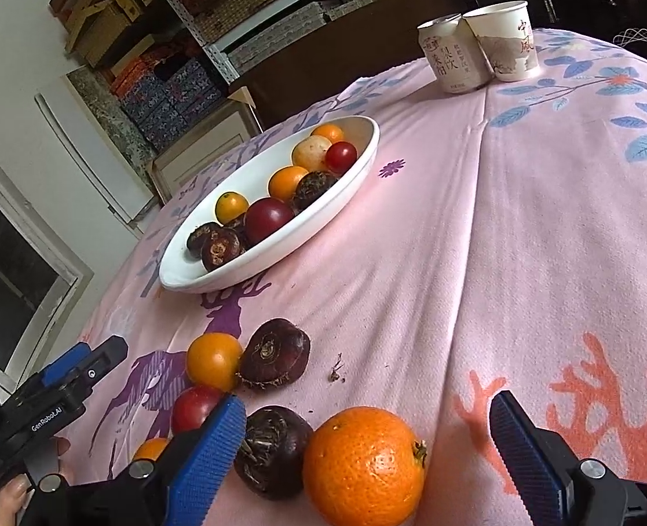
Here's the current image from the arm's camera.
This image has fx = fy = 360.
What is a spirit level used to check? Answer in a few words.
Whether a surface is level or plumb
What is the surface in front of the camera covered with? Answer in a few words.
A pink patterned tablecloth
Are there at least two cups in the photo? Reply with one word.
Yes
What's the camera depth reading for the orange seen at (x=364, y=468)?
Roughly 0.093 m.
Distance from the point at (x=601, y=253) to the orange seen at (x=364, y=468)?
Roughly 0.138 m.
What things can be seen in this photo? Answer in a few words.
Fruit, a white dish, paper cups, a tablecloth and gripper jaws
